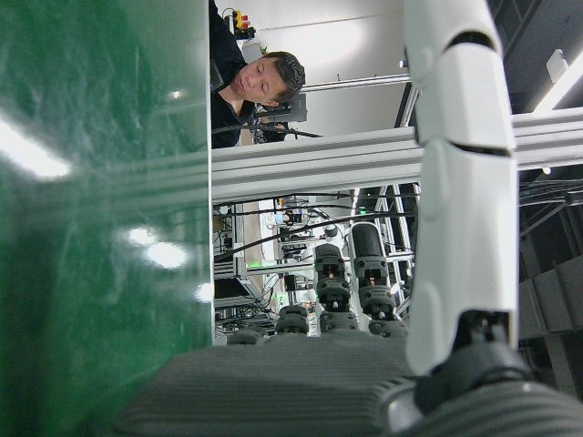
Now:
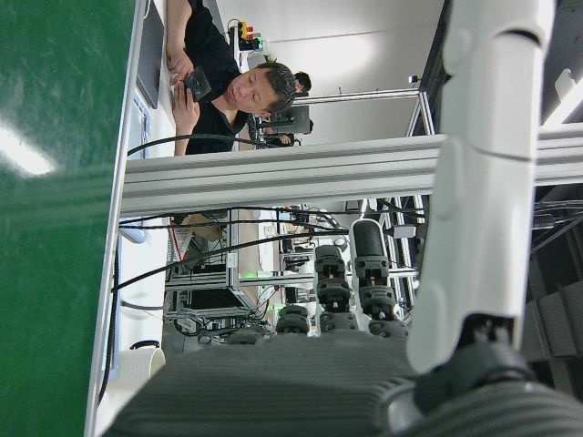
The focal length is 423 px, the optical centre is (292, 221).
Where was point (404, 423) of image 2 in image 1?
on the gripper
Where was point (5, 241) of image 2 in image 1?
[167, 227]
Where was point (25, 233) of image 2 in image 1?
[175, 220]
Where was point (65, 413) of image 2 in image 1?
hidden
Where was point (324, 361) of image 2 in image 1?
on the gripper
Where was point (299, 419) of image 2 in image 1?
on the gripper
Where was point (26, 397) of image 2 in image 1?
hidden
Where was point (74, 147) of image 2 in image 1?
[188, 142]
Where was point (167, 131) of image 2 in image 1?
hidden
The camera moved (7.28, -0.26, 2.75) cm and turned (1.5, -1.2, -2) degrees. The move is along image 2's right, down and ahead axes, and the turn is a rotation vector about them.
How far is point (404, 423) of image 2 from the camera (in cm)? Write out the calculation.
In image 1: it moves with the camera, so can't triangulate
Depth by eye ~ 6.9 cm
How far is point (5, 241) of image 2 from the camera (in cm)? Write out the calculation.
In image 1: (167, 227)
Lens distortion: small
Corrected for the turn = (167, 227) rotated by (-1.5, 1.2, 2) degrees = (176, 234)
Parallax in x = 176 - 5 = 171 px
Pixels from centre = 176 - 292 = -116 px
Depth = (focal length * move right - pixels from centre * move ahead) / parallax = (423 * 7.28 - (-116) * 2.75) / 171 = (3079.44 - (-319)) / 171 = 3398.44 / 171 = 19.9 cm
